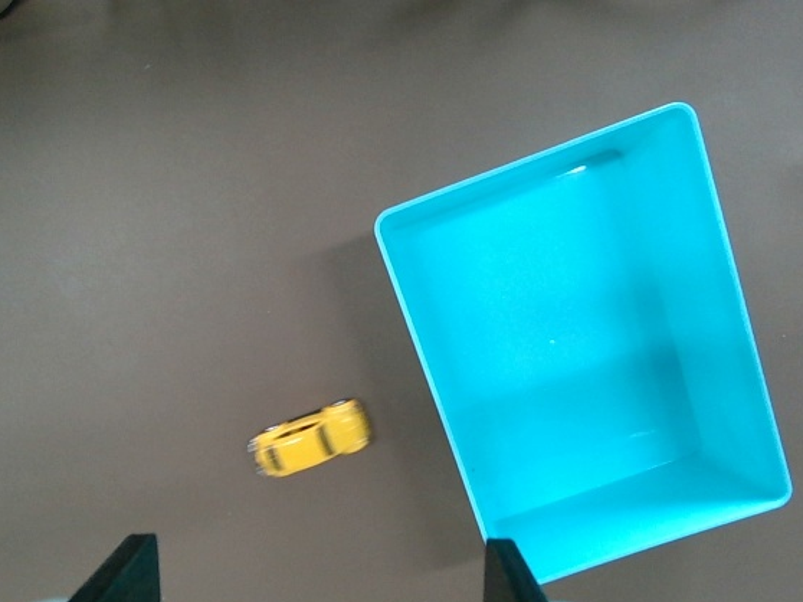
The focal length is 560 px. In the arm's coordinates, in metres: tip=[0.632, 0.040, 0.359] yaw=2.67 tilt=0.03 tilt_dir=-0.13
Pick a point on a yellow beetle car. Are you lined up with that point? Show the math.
Yellow beetle car: at (310, 439)
Spot straight below the gripper: (360, 362)
Gap right in the image ≈ -0.045 m
Gap up in the image ≈ -0.062 m
Image right, in the arm's axes = (cos(yaw), sin(yaw)) = (cos(2.67), sin(2.67)) = (-0.891, 0.454)
Image up, in the arm's axes = (-sin(yaw), cos(yaw)) = (-0.454, -0.891)
Move = gap right × image right + gap up × image up = -0.045 × (-0.891, 0.454) + (-0.062) × (-0.454, -0.891) = (0.068, 0.035) m
Target = tip + move = (0.632, 0.040) + (0.068, 0.035) = (0.700, 0.075) m
Length of the move = √(0.068² + 0.035²) = 0.076 m
Lined up (within 0.02 m)? 0.076 ≥ 0.02, so no
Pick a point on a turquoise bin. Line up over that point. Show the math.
Turquoise bin: at (566, 281)
Spot straight below the gripper: (360, 362)
Gap right in the image ≈ 0.189 m
Gap up in the image ≈ 0.073 m
Image right, in the arm's axes = (cos(yaw), sin(yaw)) = (cos(2.67), sin(2.67)) = (-0.891, 0.454)
Image up, in the arm's axes = (-sin(yaw), cos(yaw)) = (-0.454, -0.891)
Move = gap right × image right + gap up × image up = 0.189 × (-0.891, 0.454) + 0.073 × (-0.454, -0.891) = (-0.202, 0.021) m
Target = tip + move = (0.632, 0.040) + (-0.202, 0.021) = (0.430, 0.061) m
Length of the move = √((-0.202)² + 0.021²) = 0.203 m
Lined up before the move (within 0.02 m)? 0.203 ≥ 0.02, so no
